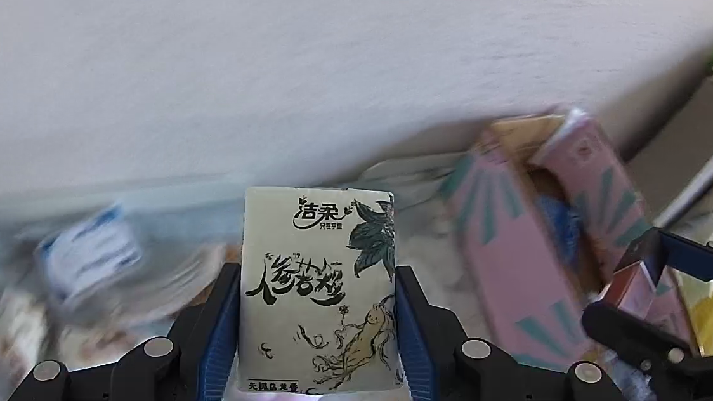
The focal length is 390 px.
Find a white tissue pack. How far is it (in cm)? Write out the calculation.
Position in the image: (318, 289)
Edges: (320, 396), (324, 188)
Apparent size = sqrt((324 - 320)^2 + (396 - 188)^2) = 208 px
Physical size: about 6.1 cm
Depth = focal length * physical size / apparent size = 390 * 6.1 / 208 = 11.4 cm
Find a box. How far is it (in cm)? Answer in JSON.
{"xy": [528, 271], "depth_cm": 27.1}
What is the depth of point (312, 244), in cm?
11.2
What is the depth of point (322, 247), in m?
0.112
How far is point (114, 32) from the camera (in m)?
0.178
